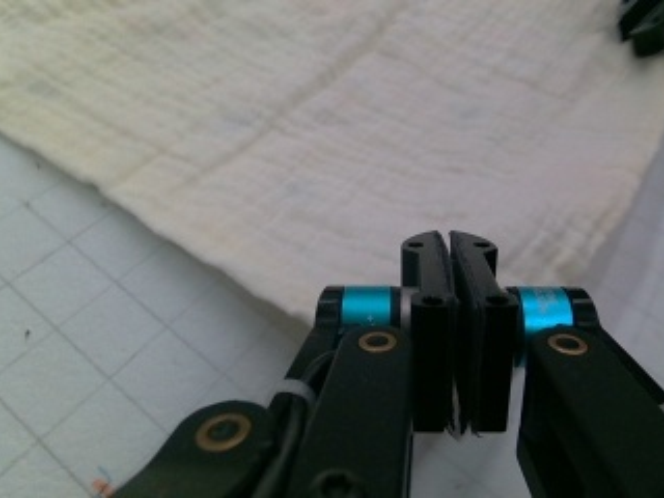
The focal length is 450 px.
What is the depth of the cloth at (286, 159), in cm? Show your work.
Actual span ≈ 24.3 cm
Edge pixels: (48, 159), (650, 159)
Span in the image = 650 − 48 = 602 px
Distance from the camera = focal length × actual span ÷ span in the image = 450 × 24.3 ÷ 602 = 18.2 cm
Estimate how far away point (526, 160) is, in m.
0.190
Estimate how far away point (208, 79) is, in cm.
19.6
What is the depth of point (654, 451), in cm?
5.0
